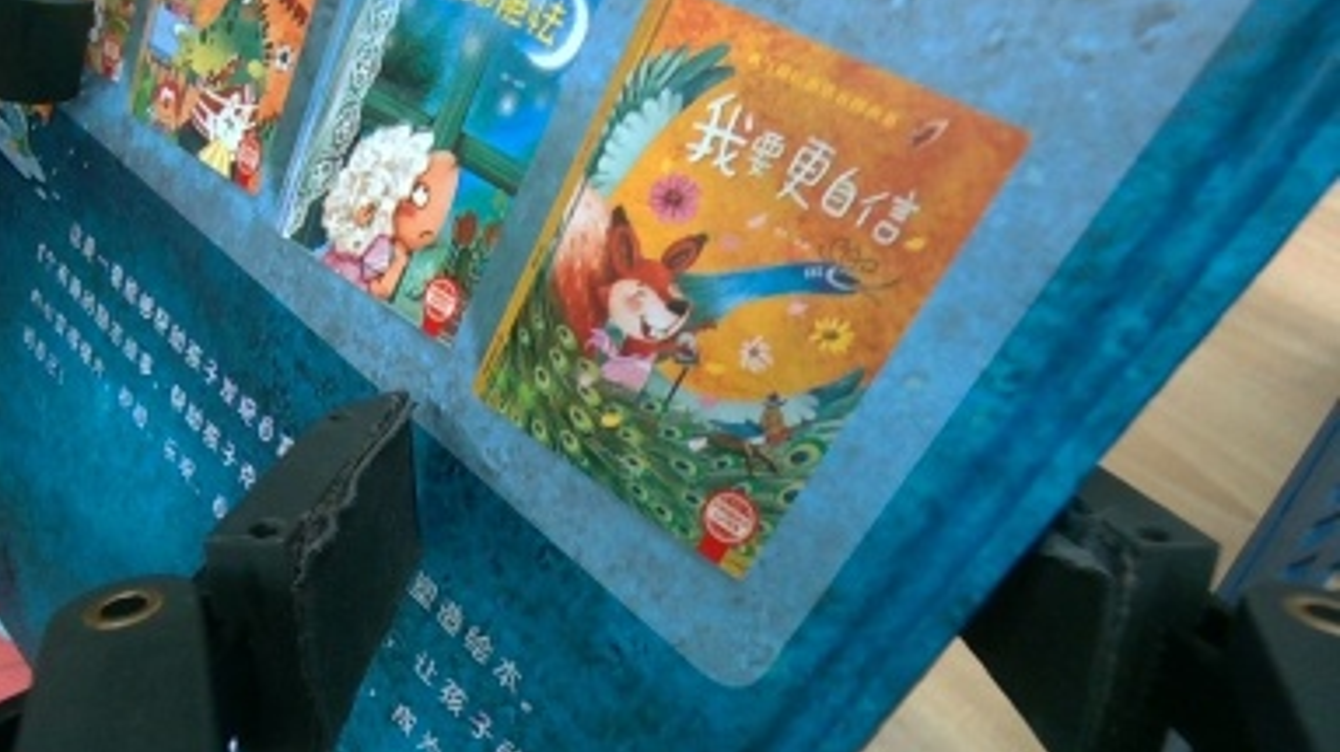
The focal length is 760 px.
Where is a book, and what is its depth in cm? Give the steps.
Position in the image: (785, 176)
Edges: (583, 466), (850, 55)
Apparent span = √((850 − 583)² + (466 − 55)²) = 490 px
Real span ≈ 5.8 cm
Distance from the camera = focal length × real span ÷ apparent span = 760 × 5.8 ÷ 490 = 9.0 cm
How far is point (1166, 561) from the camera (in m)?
0.062
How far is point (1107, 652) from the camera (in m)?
0.063
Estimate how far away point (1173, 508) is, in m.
0.241
